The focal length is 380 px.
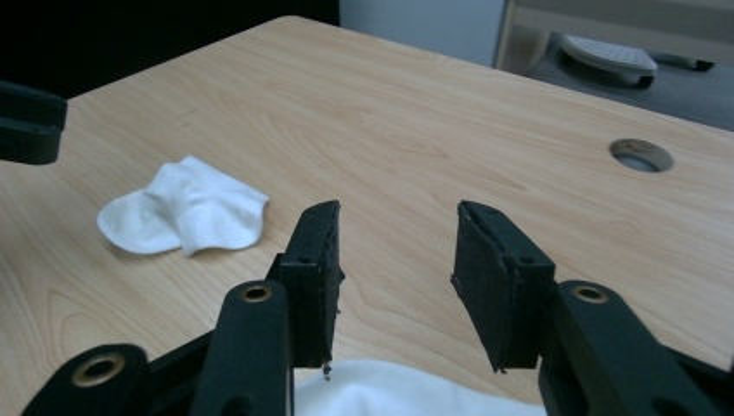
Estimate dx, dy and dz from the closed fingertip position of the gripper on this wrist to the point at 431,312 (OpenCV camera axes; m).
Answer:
(0.031, 0.054, 0.112)

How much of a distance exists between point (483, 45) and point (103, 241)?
1.313m

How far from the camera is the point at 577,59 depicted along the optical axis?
167.6 centimetres

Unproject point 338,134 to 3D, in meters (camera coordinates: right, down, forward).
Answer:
(-0.026, -0.072, 0.362)

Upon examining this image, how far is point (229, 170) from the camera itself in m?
0.329

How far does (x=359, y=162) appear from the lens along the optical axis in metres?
0.331

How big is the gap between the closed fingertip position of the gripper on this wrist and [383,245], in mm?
152

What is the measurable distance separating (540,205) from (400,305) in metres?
0.140

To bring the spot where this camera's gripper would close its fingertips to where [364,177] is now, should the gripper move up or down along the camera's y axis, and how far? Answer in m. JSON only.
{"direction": "up", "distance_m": 0.034}

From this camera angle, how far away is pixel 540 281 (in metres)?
0.071

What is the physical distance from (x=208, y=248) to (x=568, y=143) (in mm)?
318

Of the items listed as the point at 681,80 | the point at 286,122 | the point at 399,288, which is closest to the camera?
the point at 399,288

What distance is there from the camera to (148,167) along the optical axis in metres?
0.337

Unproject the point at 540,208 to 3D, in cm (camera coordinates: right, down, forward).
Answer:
(13.2, 0.0, 28.3)

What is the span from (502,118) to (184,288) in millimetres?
318

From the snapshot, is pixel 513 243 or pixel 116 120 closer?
pixel 513 243

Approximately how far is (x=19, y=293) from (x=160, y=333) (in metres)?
0.110

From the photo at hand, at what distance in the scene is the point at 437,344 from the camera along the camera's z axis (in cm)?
21.1

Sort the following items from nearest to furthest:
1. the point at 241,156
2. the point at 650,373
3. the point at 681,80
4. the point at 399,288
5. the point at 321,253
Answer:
the point at 650,373, the point at 321,253, the point at 399,288, the point at 241,156, the point at 681,80

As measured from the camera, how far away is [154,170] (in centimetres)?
33.4

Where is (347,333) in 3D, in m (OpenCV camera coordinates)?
(-0.011, 0.072, 0.217)

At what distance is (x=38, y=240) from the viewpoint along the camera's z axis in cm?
28.0

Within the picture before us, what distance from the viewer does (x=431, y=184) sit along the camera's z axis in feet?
1.005

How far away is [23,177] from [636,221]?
0.506 metres

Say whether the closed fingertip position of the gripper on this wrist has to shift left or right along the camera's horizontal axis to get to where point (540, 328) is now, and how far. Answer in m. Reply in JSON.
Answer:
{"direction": "right", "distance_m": 0.026}

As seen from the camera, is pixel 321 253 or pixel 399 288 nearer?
pixel 321 253

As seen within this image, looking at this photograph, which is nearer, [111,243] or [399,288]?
[399,288]
